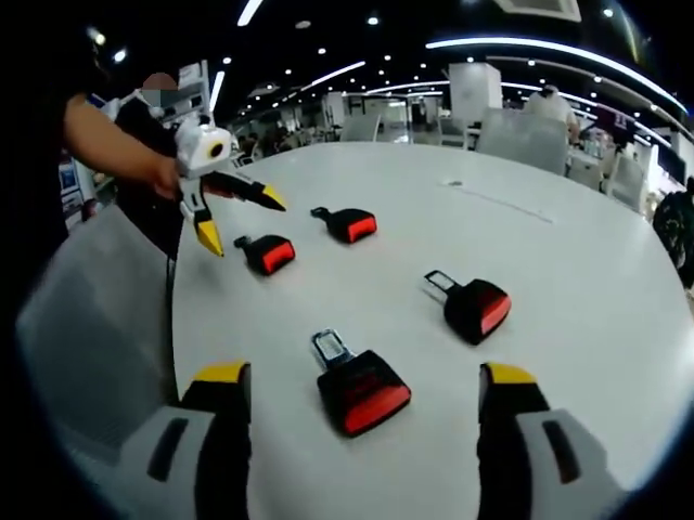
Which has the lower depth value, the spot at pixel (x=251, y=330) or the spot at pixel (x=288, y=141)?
spot at pixel (x=251, y=330)
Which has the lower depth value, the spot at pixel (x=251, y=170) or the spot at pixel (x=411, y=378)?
spot at pixel (x=411, y=378)
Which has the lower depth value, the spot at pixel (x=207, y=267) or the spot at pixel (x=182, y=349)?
spot at pixel (x=182, y=349)
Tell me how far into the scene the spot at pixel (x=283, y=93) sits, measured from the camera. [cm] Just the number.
505.2
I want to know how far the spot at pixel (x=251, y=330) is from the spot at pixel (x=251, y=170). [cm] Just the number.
115.9
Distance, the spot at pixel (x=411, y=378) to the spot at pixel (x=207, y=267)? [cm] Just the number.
33.8
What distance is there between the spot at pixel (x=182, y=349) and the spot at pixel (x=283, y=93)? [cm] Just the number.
729.6
